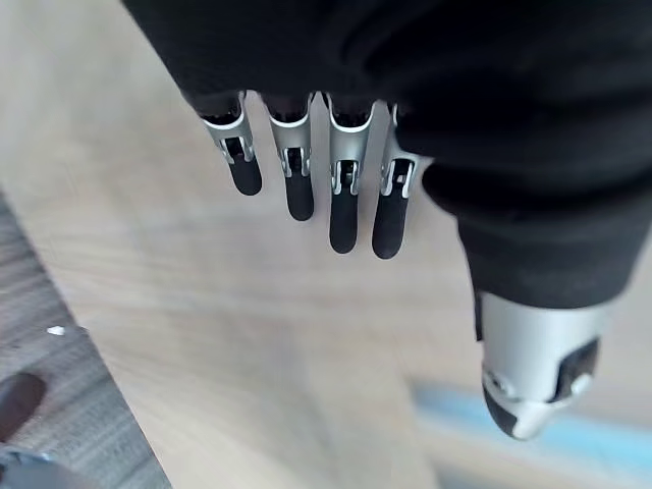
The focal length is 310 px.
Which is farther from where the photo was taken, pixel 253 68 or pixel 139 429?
pixel 139 429

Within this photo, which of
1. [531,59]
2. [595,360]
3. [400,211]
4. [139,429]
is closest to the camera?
[531,59]

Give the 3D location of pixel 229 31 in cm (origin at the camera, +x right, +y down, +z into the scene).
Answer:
(-1.8, -3.7, 5.2)

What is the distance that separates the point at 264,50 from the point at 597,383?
0.575 feet

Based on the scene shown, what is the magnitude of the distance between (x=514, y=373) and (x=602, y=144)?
4.9 centimetres

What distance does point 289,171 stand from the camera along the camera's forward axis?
151 millimetres

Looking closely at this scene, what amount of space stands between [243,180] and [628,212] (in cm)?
14.8

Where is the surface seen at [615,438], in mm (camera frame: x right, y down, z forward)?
(126, 84, 139)

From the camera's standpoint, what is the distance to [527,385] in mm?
67

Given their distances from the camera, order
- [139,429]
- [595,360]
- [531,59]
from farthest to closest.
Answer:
[139,429]
[595,360]
[531,59]

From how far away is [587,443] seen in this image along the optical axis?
147 mm

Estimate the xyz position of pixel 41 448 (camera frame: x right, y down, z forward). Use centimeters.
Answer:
(-50.0, 33.1, 51.3)

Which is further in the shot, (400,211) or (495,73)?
(400,211)

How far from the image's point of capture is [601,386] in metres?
0.134

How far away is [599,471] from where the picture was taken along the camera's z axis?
14.8 centimetres

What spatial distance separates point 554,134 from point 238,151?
0.425 feet

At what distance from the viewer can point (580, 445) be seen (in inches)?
5.86

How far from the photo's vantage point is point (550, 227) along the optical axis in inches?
1.88

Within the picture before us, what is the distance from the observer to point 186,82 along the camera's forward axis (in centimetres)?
6.8

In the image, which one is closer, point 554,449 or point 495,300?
point 495,300

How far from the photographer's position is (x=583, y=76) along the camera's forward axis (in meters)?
0.037

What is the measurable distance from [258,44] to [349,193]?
9.9 centimetres
